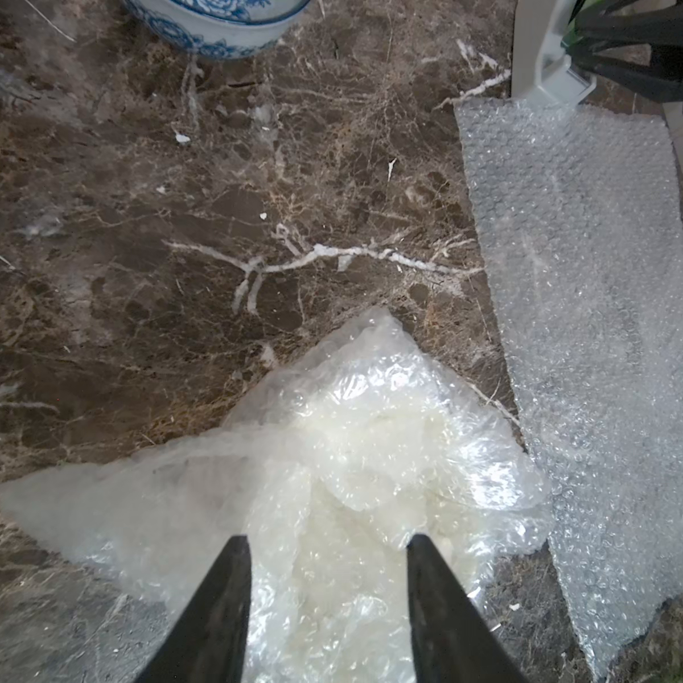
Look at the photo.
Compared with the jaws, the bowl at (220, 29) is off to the left.
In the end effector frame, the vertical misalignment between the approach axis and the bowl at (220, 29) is 127 millimetres up.
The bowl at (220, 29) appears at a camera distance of 170 millimetres.
